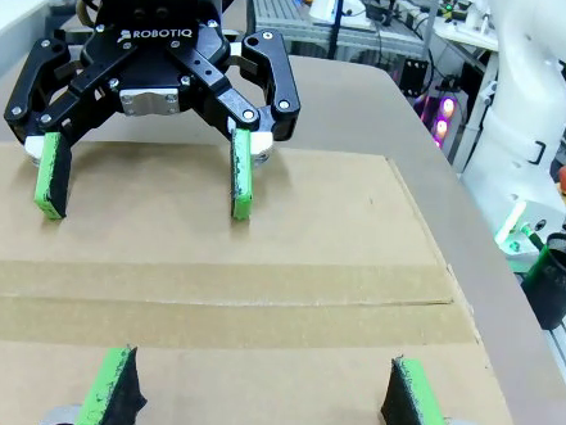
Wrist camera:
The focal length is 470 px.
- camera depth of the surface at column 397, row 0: 1.829 m.
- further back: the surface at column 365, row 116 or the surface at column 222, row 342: The surface at column 365, row 116.
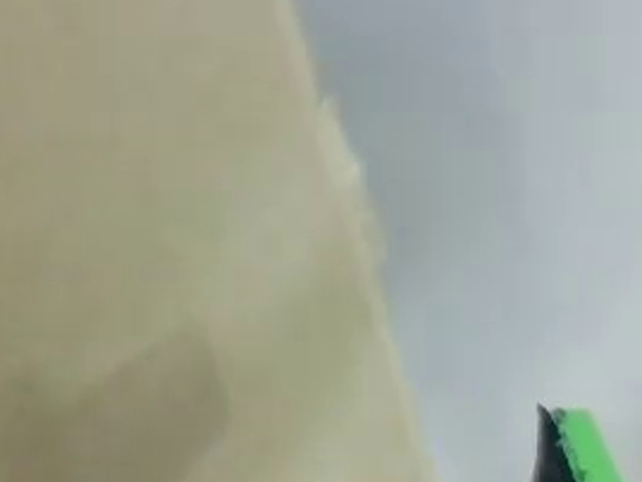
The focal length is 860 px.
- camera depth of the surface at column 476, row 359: 0.364 m.
